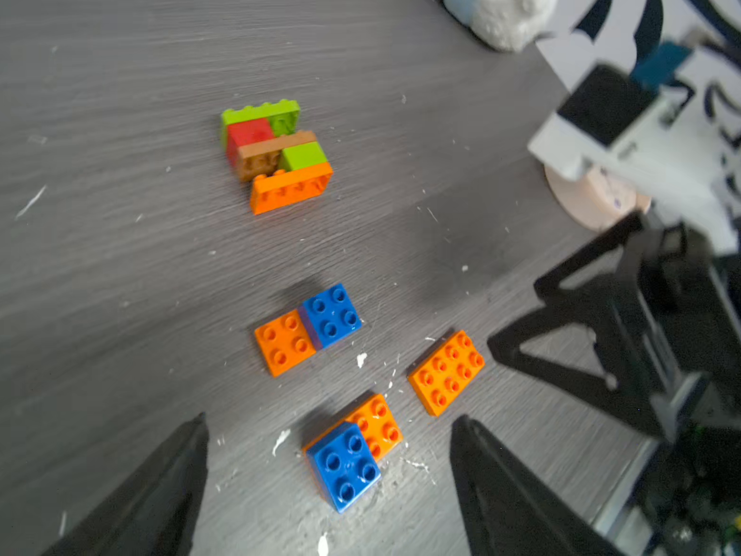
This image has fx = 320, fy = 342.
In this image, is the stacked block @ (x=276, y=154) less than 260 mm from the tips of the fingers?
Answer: yes
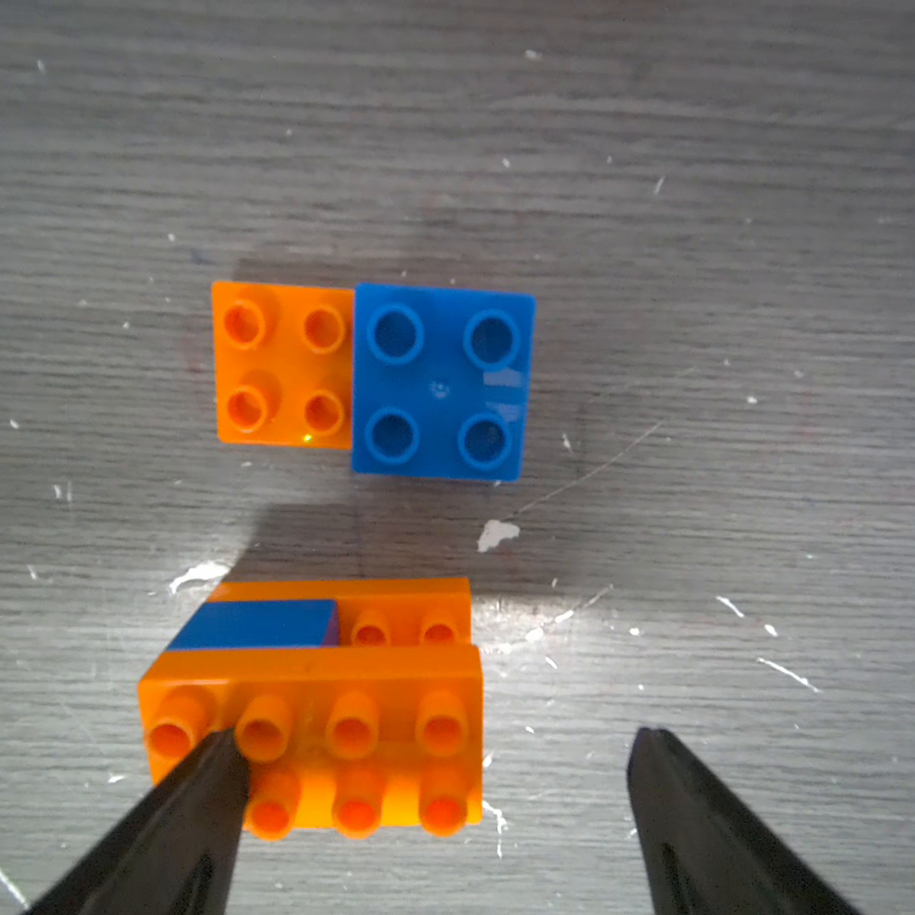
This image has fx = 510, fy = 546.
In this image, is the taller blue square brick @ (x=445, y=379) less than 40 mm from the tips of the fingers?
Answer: no
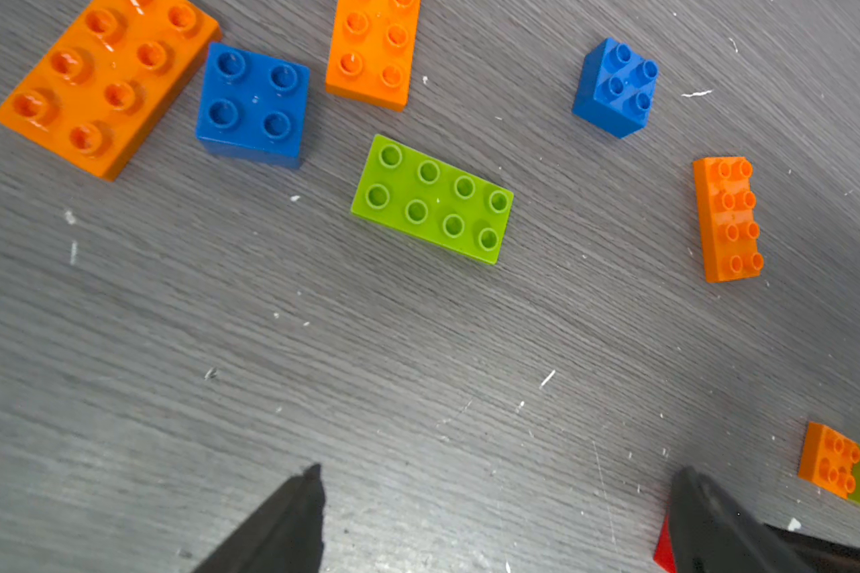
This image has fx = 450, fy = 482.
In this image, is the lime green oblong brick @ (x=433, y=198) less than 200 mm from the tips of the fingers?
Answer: yes
